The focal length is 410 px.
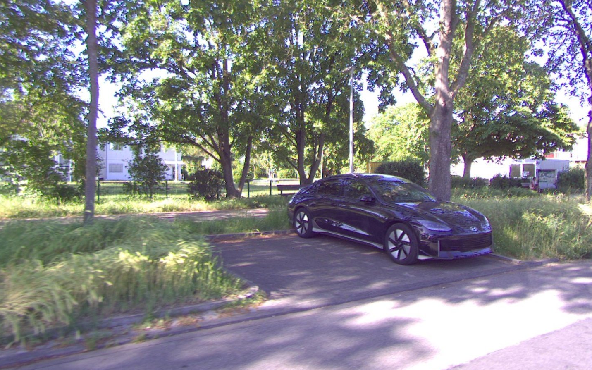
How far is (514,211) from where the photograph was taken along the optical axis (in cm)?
897

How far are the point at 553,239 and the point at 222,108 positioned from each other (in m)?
10.8

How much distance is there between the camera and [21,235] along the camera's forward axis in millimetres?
5509

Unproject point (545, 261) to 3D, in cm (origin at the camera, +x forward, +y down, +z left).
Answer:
(770, 132, -448)

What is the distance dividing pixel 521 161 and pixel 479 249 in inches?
1724

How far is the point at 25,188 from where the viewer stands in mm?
13004

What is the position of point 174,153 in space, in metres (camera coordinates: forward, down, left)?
(60.84, -4.67, 18.51)

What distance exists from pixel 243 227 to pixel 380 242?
348cm

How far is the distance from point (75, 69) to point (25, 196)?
447 cm

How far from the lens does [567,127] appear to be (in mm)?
27818

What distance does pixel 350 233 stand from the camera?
8419 millimetres

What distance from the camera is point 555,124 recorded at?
28.1 m

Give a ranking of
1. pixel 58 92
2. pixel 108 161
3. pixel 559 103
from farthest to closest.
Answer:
pixel 108 161 → pixel 559 103 → pixel 58 92

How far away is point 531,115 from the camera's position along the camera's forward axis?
83.0 ft

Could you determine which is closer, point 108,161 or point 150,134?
point 150,134

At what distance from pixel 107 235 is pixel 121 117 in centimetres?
1059

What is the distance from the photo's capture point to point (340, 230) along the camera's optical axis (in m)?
8.61

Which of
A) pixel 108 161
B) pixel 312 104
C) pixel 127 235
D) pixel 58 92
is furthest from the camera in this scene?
pixel 108 161

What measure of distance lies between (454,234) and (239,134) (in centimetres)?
1143

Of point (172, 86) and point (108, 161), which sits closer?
point (172, 86)

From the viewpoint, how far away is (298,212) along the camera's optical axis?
9757 mm

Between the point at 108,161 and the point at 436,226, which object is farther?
the point at 108,161

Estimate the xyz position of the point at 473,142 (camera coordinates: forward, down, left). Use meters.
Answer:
(28.32, -2.76, -11.95)
